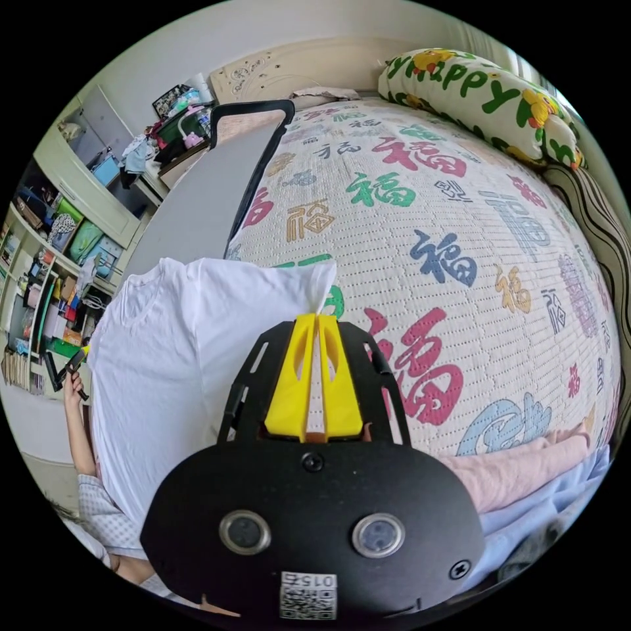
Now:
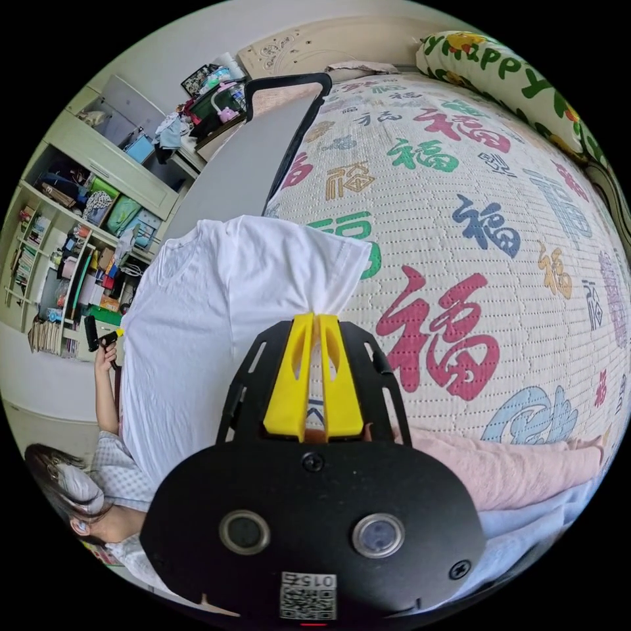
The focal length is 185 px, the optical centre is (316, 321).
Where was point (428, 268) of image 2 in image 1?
[389, 308]
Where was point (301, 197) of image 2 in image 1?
[262, 238]
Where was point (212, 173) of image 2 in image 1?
[174, 205]
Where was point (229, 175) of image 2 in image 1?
[190, 208]
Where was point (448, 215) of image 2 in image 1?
[406, 252]
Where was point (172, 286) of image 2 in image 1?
[136, 328]
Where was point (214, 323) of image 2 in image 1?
[183, 372]
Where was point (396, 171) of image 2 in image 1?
[355, 209]
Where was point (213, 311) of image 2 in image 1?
[181, 360]
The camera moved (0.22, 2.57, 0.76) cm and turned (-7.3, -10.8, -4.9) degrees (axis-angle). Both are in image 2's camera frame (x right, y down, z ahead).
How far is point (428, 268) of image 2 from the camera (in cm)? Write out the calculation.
In image 1: (389, 308)
Lens distortion: too large to triangulate
Depth by eye ≈ 16.8 cm
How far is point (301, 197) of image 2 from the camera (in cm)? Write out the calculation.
In image 1: (262, 238)
Lens distortion: too large to triangulate
Depth by eye ≈ 26.8 cm
